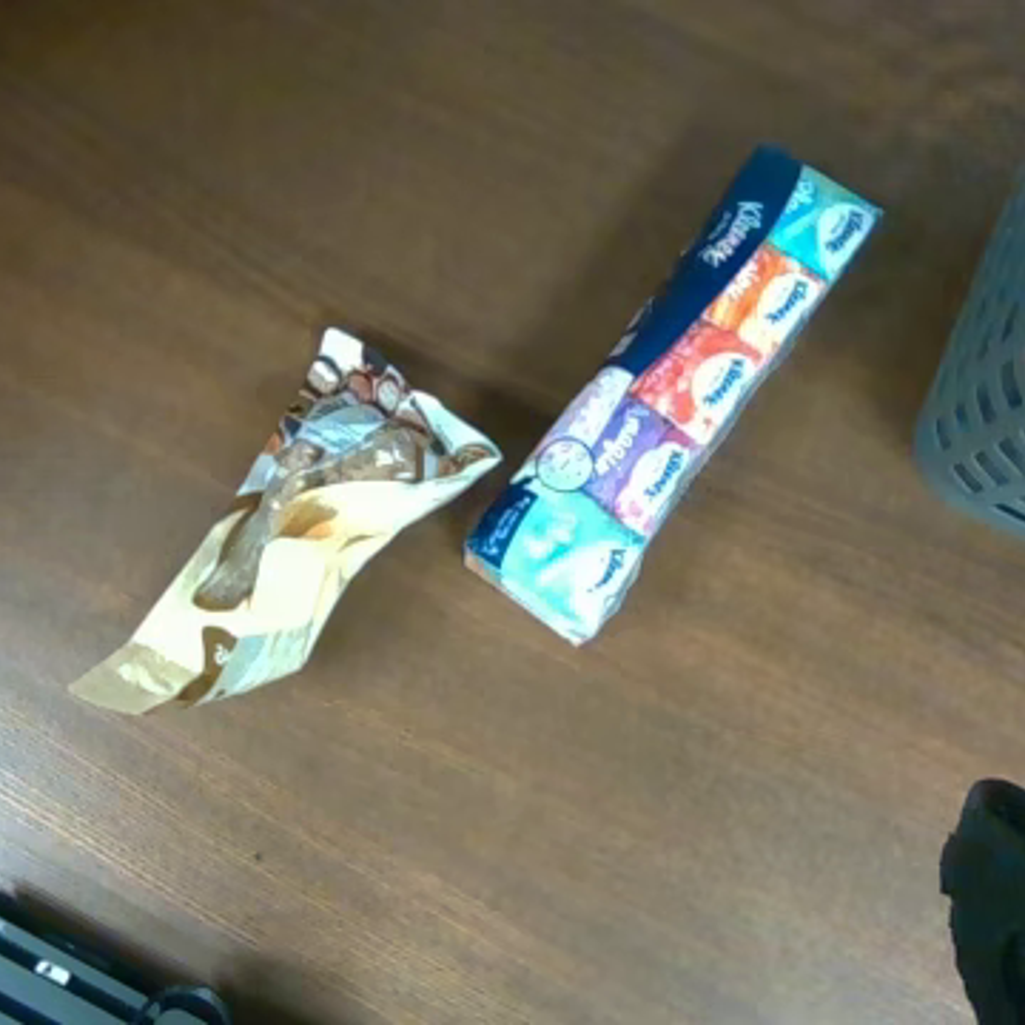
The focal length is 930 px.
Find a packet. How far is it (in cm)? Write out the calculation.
Position in the image: (374, 456)
Edge pixels: (191, 703), (415, 391)
Size in the image = √((415 − 191)² + (703 − 391)²) = 384 px
Actual size ≈ 17.8 cm
Depth = focal length × actual size / size in the image = 930 × 17.8 / 384 = 43.1 cm
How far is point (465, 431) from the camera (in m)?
0.42
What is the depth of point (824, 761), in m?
0.46
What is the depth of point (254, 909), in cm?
43.9
